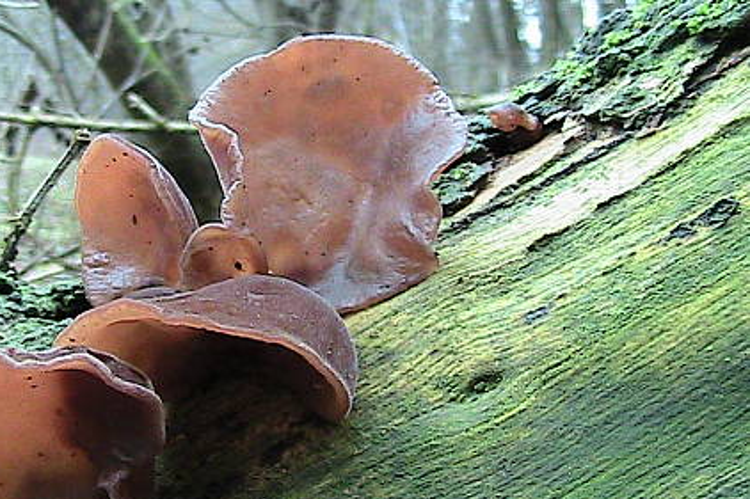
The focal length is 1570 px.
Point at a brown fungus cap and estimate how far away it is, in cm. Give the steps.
Position in the image: (235, 332)
Endpoints: (75, 322), (352, 350)
Size in pixels = √((352 - 75)² + (350 - 322)²) = 278 px
Physical size ≈ 5.3 cm
Depth = focal length × physical size / size in pixels = 1570 × 5.3 / 278 = 29.9 cm
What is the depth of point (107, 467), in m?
0.30
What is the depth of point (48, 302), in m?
0.36
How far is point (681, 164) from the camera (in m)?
0.32
